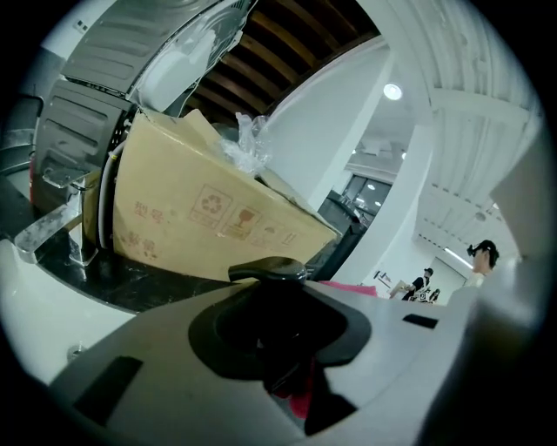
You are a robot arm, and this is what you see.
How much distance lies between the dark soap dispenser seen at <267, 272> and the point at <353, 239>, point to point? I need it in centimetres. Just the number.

143.8

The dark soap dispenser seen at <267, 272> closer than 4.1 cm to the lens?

No

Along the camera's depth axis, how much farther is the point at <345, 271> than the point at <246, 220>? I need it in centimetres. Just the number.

85.6

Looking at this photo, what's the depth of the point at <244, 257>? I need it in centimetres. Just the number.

28.5

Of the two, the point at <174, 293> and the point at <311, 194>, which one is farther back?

point at <311, 194>

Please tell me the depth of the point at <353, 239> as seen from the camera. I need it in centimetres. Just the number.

125.5

